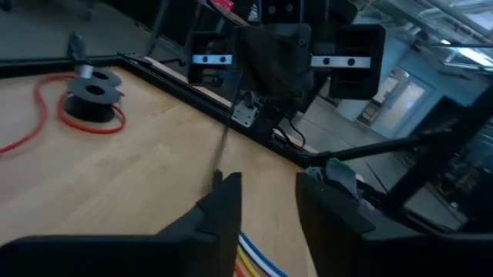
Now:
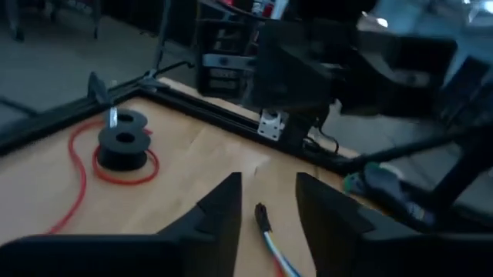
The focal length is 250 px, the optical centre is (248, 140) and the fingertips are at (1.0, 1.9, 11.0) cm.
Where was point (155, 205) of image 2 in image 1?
[112, 154]
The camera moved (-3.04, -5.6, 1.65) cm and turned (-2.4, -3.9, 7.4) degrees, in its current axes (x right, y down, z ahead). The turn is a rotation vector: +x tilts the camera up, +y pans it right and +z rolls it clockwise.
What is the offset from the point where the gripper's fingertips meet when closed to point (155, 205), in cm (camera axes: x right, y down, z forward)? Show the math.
In image 1: (112, 154)
Lens distortion: small
Without the rotation = (112, 154) rotated by (2.4, 3.9, -7.4) degrees = (136, 159)
Disparity in y = 159 - 205 = -46 px
Pixels from centre = 159 - 140 = 19 px
Depth = (focal length * move down - pixels from centre * move ahead) / disparity = (250 * (-5.6) - 19 * 1.65) / (-46) = (-1400 - 31.35) / (-46) = -1431.35 / (-46) = 31.1 cm
Right of the camera = (x - centre x) * depth / focal length = (155 - 248) * 31.1 / 250 = -11.6 cm
Down from the camera = (y - centre y) * depth / focal length = (205 - 140) * 31.1 / 250 = 8.1 cm
From the fingertips = (right, down, depth) - fingertips = (-11.6, 8.1, 31.1) - (1.0, 1.9, 11.0) = (-12.6, 6.2, 20.1) cm
Would the fingertips close on that exact spot? no
